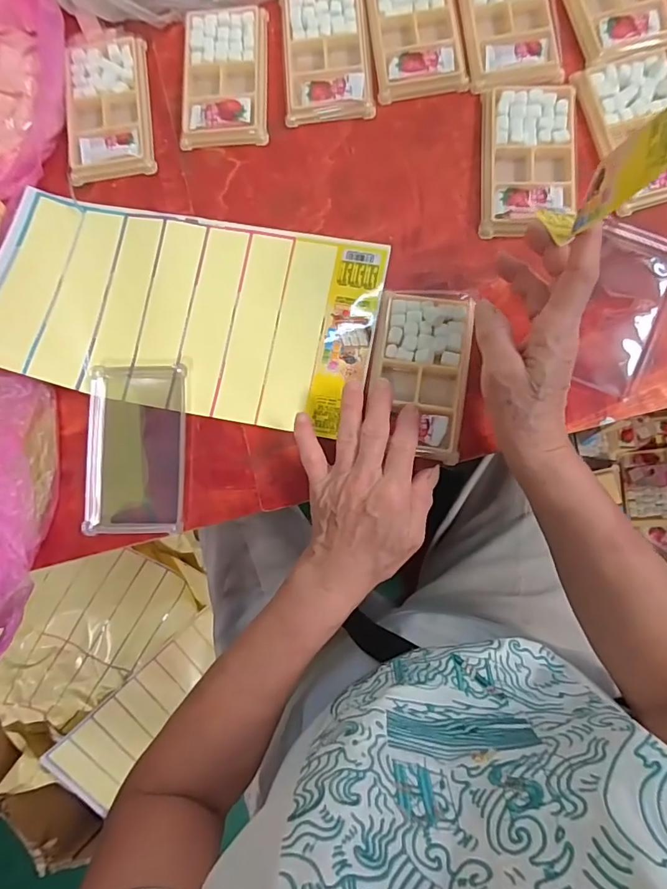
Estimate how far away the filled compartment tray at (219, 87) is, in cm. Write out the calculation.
Edge pixels: (221, 9), (223, 147)
Actual size ≈ 12.8 cm
Apparent size = √((223 − 221)² + (147 − 9)²) = 138 px
Focal length ≈ 480 px
Distance = focal length × actual size ÷ apparent size = 480 × 12.8 ÷ 138 = 44.5 cm
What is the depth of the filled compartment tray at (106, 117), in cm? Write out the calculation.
Edge pixels: (101, 32), (113, 179)
Actual size ≈ 13.8 cm
Apparent size = √((113 − 101)² + (179 − 32)²) = 147 px
Distance = focal length × actual size ÷ apparent size = 480 × 13.8 ÷ 147 = 45.1 cm
